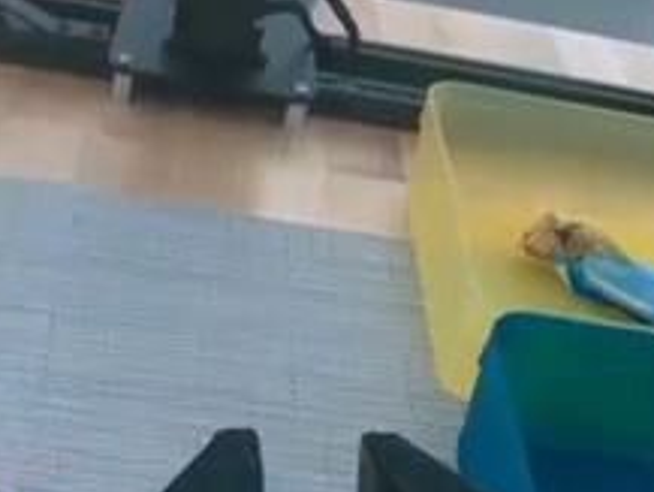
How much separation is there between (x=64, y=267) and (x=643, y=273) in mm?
291

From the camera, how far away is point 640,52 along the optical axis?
2.678 ft

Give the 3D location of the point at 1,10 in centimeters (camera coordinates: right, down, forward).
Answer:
(-19.2, -13.8, 57.5)

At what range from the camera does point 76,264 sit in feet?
1.526

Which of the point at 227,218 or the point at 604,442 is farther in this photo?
the point at 227,218

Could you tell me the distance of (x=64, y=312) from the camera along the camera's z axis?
43.8 centimetres

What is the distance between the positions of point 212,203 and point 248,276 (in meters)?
0.058

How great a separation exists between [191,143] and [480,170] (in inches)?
6.56

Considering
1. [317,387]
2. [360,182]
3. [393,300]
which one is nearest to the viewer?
[317,387]

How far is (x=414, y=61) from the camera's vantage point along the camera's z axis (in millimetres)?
671

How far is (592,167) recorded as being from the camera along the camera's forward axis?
59.9cm

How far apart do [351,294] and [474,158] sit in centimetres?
13.1

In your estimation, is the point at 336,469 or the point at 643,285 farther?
the point at 643,285

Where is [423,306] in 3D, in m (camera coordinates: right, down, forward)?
(0.047, 0.031, 0.503)

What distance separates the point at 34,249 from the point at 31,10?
0.194m

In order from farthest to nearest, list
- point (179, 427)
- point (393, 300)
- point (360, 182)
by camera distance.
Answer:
point (360, 182), point (393, 300), point (179, 427)

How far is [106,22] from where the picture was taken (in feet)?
2.044

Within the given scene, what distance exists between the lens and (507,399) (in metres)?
0.369

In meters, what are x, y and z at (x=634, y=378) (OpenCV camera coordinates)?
(0.129, 0.057, 0.430)

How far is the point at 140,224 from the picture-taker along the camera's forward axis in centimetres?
49.9

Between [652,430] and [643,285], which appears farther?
[643,285]

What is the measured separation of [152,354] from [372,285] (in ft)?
0.421

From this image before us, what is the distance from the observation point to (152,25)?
1.978ft
